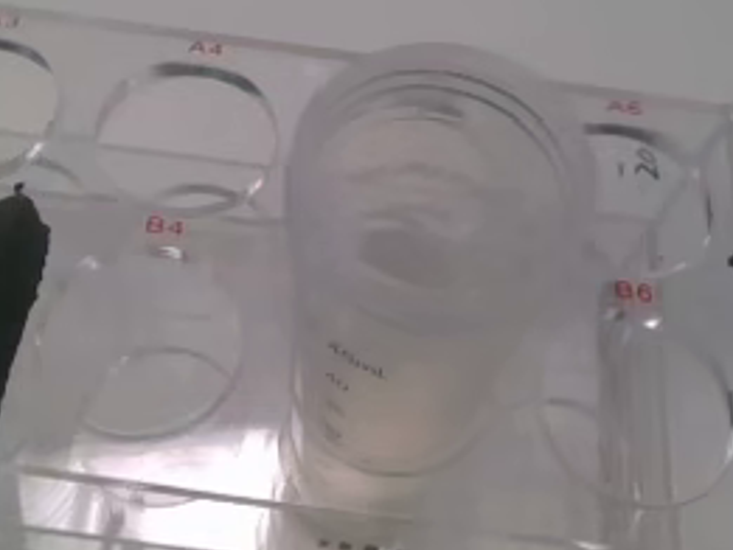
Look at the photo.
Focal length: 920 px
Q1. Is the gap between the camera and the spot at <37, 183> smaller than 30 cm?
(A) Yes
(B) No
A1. A

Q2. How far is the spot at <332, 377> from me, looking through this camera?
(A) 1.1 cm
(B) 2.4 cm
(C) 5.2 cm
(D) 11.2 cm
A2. D

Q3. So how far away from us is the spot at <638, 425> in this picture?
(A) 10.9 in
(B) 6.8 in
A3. B

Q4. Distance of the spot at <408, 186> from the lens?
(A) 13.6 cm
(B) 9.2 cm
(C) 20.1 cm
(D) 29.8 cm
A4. B

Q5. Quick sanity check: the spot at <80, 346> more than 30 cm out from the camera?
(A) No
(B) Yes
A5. A

